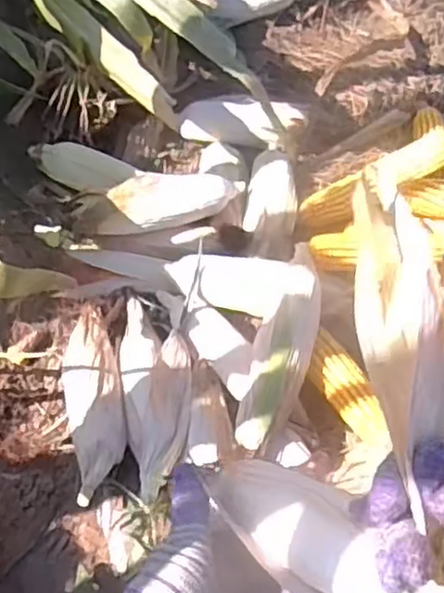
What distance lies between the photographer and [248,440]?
70.8 cm

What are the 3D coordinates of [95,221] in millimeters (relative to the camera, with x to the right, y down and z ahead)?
(-156, -92, 837)

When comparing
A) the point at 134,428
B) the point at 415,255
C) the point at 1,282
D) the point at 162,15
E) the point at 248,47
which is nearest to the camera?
the point at 415,255

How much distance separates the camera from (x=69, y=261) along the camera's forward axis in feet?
2.83

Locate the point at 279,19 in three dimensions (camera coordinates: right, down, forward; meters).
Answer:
(0.092, -0.444, 1.110)

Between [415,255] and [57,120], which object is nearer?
[415,255]

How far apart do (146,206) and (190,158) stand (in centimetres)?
18.5

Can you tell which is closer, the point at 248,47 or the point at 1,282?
the point at 1,282

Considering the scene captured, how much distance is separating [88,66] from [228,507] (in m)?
0.66

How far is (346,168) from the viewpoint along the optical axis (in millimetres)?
963

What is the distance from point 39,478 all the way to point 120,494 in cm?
9.3

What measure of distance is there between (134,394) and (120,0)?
476mm

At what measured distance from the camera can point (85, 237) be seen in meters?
0.85

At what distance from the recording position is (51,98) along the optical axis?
0.92 metres

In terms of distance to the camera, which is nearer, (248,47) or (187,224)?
(187,224)

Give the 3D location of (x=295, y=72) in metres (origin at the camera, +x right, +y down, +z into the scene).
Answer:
(0.113, -0.346, 1.071)

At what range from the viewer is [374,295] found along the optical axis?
0.956ft

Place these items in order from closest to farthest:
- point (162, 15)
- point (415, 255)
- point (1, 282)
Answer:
point (415, 255)
point (1, 282)
point (162, 15)

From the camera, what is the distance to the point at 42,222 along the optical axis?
932mm

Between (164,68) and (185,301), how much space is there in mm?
370

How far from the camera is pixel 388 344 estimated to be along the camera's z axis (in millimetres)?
298

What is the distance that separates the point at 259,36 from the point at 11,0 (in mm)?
407

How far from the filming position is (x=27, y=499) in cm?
74.0
